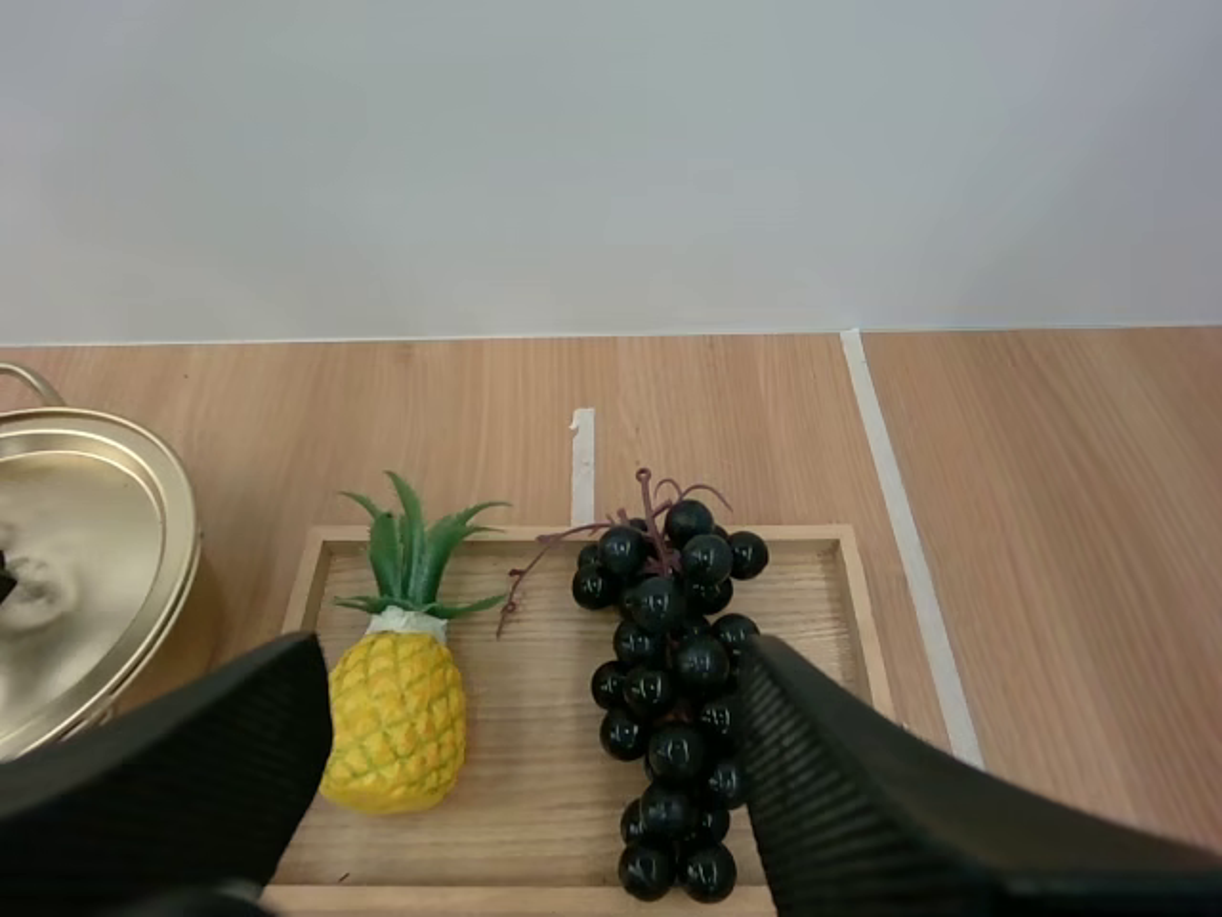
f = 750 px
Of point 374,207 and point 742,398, point 374,207 is higher.
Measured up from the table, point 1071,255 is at fifty-five millimetres.
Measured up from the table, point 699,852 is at thirty-nine millimetres.
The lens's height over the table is three hundred thirty millimetres.
